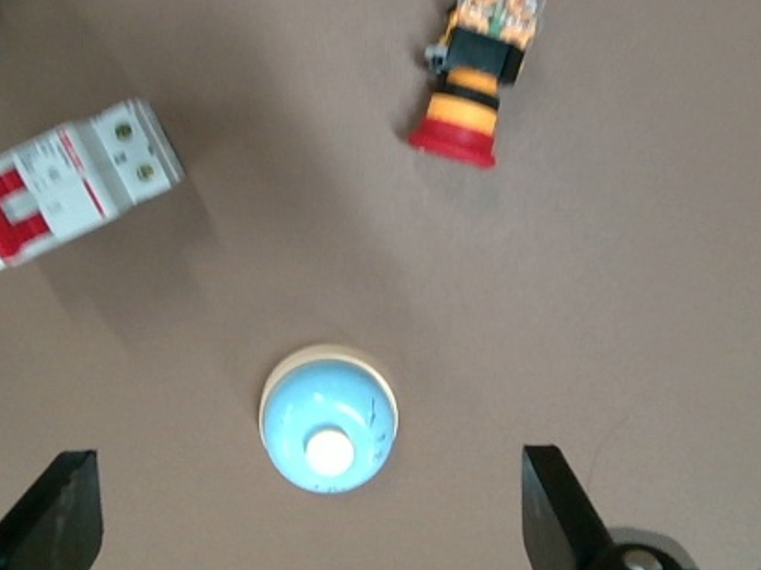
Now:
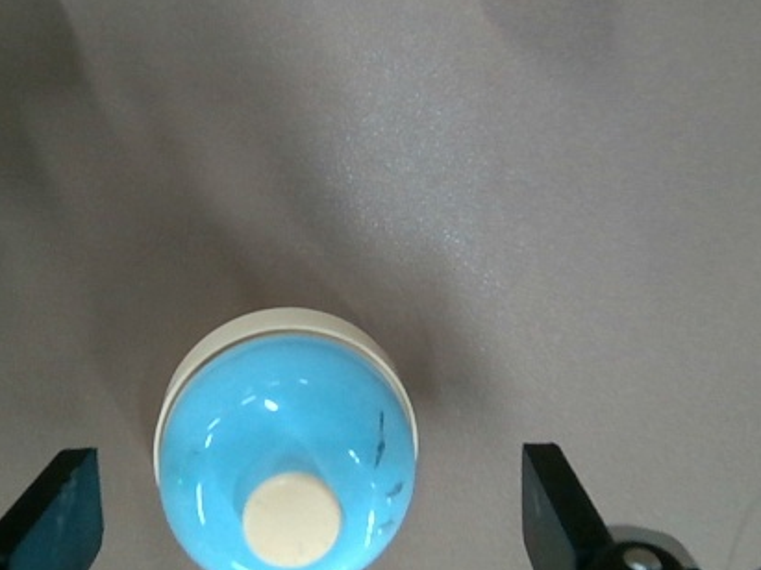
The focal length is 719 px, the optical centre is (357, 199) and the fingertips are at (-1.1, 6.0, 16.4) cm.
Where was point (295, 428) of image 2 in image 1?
[329, 408]
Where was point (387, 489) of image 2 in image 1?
[377, 437]
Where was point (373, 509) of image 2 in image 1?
[371, 447]
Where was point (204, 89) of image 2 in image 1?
[276, 234]
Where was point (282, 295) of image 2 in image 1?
[321, 337]
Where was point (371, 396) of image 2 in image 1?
[367, 390]
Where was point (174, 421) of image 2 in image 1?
[270, 406]
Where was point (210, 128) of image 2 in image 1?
[280, 254]
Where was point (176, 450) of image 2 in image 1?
[272, 421]
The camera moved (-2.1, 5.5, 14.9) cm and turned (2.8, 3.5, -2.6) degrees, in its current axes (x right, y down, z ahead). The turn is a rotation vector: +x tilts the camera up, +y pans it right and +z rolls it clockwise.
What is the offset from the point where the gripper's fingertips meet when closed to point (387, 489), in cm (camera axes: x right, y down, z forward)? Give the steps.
Match in image 1: (377, 437)
Lens distortion: small
With the camera's turn undone = (377, 437) rotated by (-2.8, -3.5, 2.6) degrees = (321, 476)
Parallax in x = 321 − 387 = -66 px
Pixels from centre = 321 − 357 = -36 px
Depth = (focal length × move right − pixels from centre × move ahead) / parallax = (719 × (-2.1) − (-36) × 14.9) / (-66) = (-1509.9 − (-536.4)) / (-66) = -973.5 / (-66) = 14.8 cm
Right of the camera = (x − centre x) × depth / focal length = (387 − 357) × 14.8 / 719 = 0.6 cm
Down from the camera = (y − centre y) × depth / focal length = (489 − 199) × 14.8 / 719 = 6.0 cm
From the fingertips = (right, down, depth) − fingertips = (0.6, 6.0, 14.8) − (-1.1, 6.0, 16.4) = (1.7, 0.0, -1.6) cm
Is that point where the fingertips would close? yes
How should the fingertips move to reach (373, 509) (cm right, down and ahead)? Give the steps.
Match in image 1: (371, 447)
Lens distortion: small
With the camera's turn undone = (371, 447) rotated by (-2.8, -3.5, 2.6) degrees = (315, 487)
Parallax in x = 315 − 373 = -58 px
Pixels from centre = 315 − 357 = -42 px
Depth = (focal length × move right − pixels from centre × move ahead) / parallax = (719 × (-2.1) − (-42) × 14.9) / (-58) = (-1509.9 − (-625.8)) / (-58) = -884.1 / (-58) = 15.2 cm
Right of the camera = (x − centre x) × depth / focal length = (373 − 357) × 15.2 / 719 = 0.3 cm
Down from the camera = (y − centre y) × depth / focal length = (509 − 199) × 15.2 / 719 = 6.6 cm
From the fingertips = (right, down, depth) − fingertips = (0.3, 6.6, 15.2) − (-1.1, 6.0, 16.4) = (1.4, 0.6, -1.2) cm
Is that point where the fingertips would close? yes
